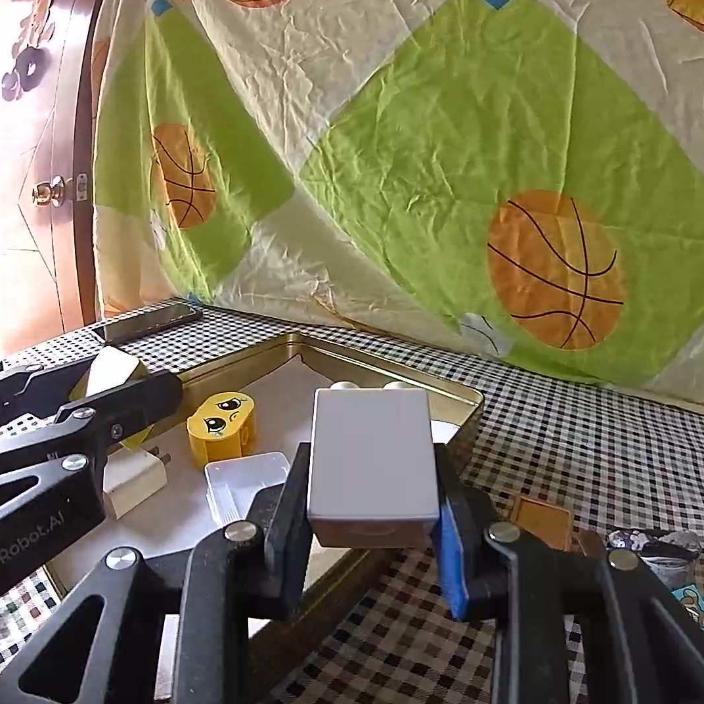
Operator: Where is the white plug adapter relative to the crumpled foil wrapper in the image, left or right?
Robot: left
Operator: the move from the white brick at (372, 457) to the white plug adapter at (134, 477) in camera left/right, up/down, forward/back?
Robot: left 14.1 centimeters, down 5.0 centimeters, forward 10.8 centimeters
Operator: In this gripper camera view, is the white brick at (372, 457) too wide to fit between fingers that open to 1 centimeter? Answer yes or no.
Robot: yes
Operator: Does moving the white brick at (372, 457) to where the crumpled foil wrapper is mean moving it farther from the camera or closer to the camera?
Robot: farther
